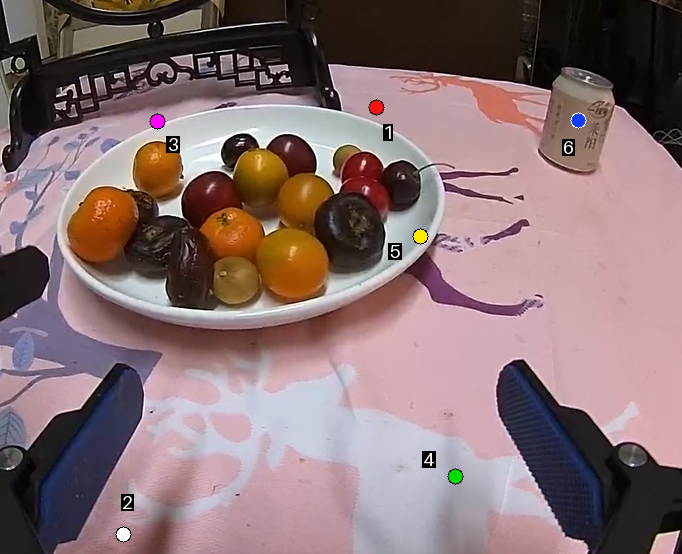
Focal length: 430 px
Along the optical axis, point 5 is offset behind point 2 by 4 inches.
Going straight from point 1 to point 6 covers 9 inches.
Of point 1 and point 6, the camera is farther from point 1.
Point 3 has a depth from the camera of 17 inches.
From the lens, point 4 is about 6 inches away.
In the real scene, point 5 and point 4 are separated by 5 inches, point to point.
